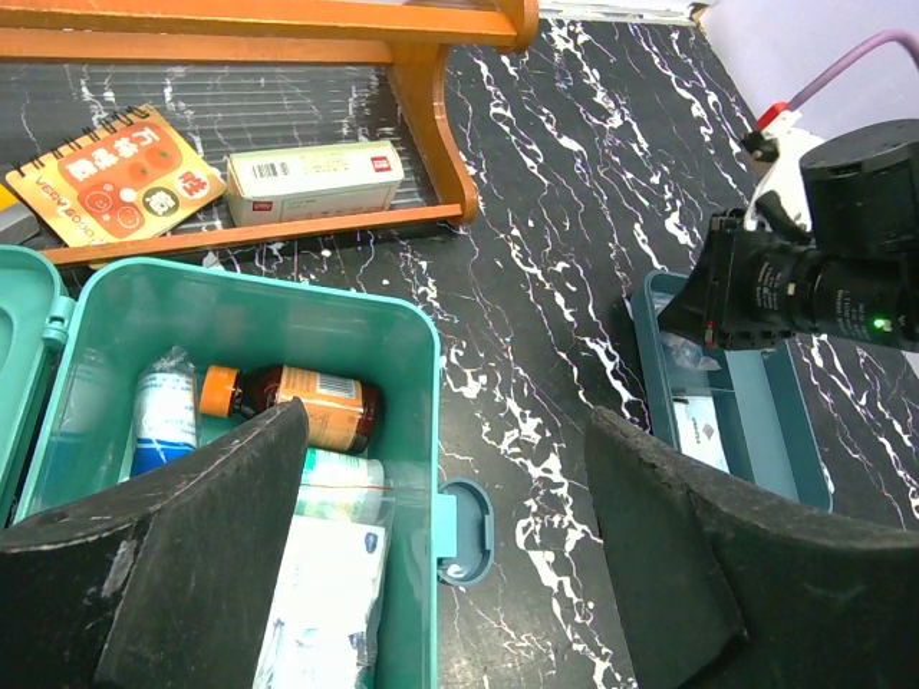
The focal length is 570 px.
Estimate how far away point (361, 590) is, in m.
0.265
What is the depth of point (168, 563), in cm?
7.9
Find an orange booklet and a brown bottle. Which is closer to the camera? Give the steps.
Orange booklet: at (122, 183), depth ~ 36.5 cm
Brown bottle: at (342, 405), depth ~ 32.1 cm
Comparison: 32.1 < 36.5
Closer: brown bottle
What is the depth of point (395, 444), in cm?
30.7
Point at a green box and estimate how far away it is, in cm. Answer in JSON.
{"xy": [141, 307], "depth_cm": 27.0}
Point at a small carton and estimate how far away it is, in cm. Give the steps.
Pixel: (282, 185)
Edges: (227, 191), (402, 171)
Size in the image = sqrt((402 - 227)**2 + (191 - 171)**2) = 176 px
Real size ~ 11.8 cm
Distance = focal length * real size / size in the image = 570 * 11.8 / 176 = 38.2 cm
